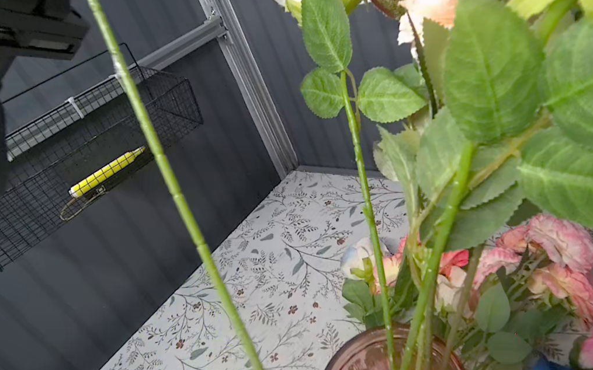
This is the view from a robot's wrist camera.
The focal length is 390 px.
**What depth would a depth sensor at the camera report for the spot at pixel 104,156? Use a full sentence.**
The estimated depth of the spot at pixel 104,156 from the camera is 27.8 inches.

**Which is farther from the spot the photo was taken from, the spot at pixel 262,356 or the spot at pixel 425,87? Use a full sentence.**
In terms of distance to the camera, between the spot at pixel 262,356 and the spot at pixel 425,87 the larger belongs to the spot at pixel 262,356.

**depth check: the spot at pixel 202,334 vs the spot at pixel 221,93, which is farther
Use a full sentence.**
Between the spot at pixel 202,334 and the spot at pixel 221,93, the object deeper in the scene is the spot at pixel 221,93.

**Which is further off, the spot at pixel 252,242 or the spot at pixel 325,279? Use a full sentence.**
Measured from the camera, the farther of the spot at pixel 252,242 and the spot at pixel 325,279 is the spot at pixel 252,242.

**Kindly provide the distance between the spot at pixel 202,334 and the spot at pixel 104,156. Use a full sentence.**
The real-world distance between the spot at pixel 202,334 and the spot at pixel 104,156 is approximately 13.4 inches.

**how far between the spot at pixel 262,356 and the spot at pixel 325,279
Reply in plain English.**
Straight-line distance, the spot at pixel 262,356 to the spot at pixel 325,279: 6.1 inches.

